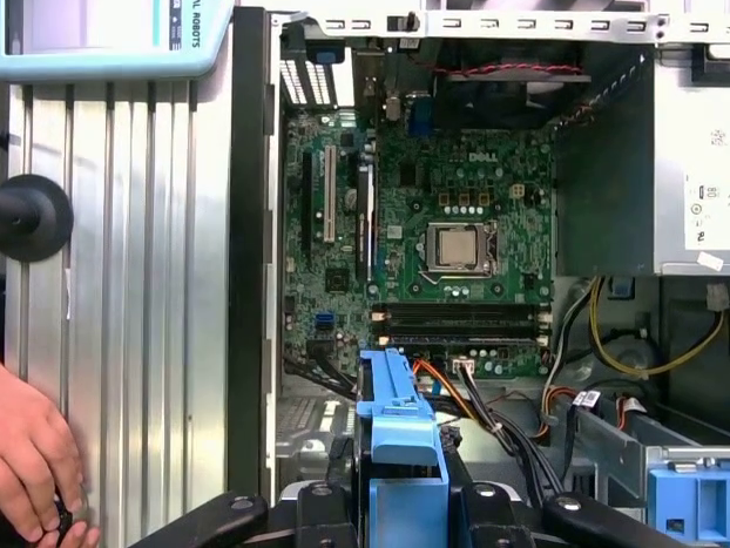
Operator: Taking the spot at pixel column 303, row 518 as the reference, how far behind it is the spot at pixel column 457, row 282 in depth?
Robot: 326 millimetres
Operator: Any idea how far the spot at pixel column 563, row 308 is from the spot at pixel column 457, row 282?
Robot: 106 millimetres
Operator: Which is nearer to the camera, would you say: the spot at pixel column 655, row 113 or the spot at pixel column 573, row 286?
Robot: the spot at pixel column 655, row 113
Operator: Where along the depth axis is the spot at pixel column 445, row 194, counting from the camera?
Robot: 419 millimetres
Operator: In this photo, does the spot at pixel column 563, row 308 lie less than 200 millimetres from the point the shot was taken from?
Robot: nope
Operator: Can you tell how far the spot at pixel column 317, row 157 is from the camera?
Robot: 426 millimetres
